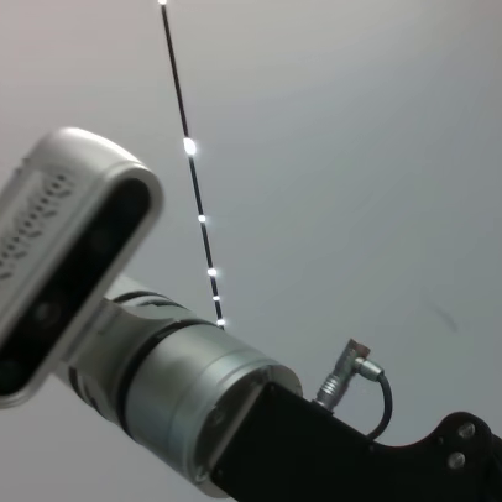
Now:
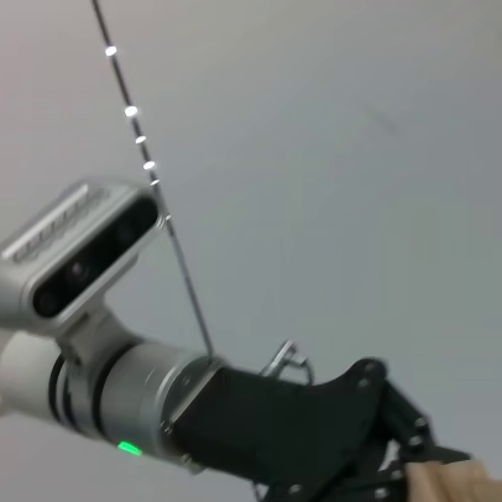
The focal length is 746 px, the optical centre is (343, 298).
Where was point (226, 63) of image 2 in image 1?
[307, 248]
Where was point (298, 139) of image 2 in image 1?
[365, 322]
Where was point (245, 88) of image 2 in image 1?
[321, 271]
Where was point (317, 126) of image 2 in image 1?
[383, 312]
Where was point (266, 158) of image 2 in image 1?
[332, 337]
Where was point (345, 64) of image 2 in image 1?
[416, 259]
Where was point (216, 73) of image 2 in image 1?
[297, 255]
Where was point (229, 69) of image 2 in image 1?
[308, 253]
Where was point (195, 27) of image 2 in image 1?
[284, 214]
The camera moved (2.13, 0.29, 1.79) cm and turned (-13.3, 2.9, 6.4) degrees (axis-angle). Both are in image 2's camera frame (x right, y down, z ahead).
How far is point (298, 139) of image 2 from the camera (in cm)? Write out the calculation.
Same point in image 1: (365, 322)
Lens distortion: small
Without the rotation = (365, 322) rotated by (13.3, -2.9, -6.4) degrees = (320, 147)
Shift in x = 320 − 298 = 22 px
Pixels from centre = 320 − 343 = -23 px
Depth = (focal length × move right − pixels from centre × move ahead) ÷ shift = (746 × 2.13 − (-23) × 1.79) ÷ 22 = (1588.98 − (-41.17)) ÷ 22 = 1630.15 ÷ 22 = 74.1 cm
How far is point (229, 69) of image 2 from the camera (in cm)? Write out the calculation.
Same point in image 1: (308, 253)
Lens distortion: small
Without the rotation = (308, 253) rotated by (13.3, -2.9, -6.4) degrees = (253, 80)
Shift in x = 253 − 229 = 24 px
Pixels from centre = 253 − 343 = -90 px
Depth = (focal length × move right − pixels from centre × move ahead) ÷ shift = (746 × 2.13 − (-90) × 1.79) ÷ 24 = (1588.98 − (-161.1)) ÷ 24 = 1750.08 ÷ 24 = 72.9 cm
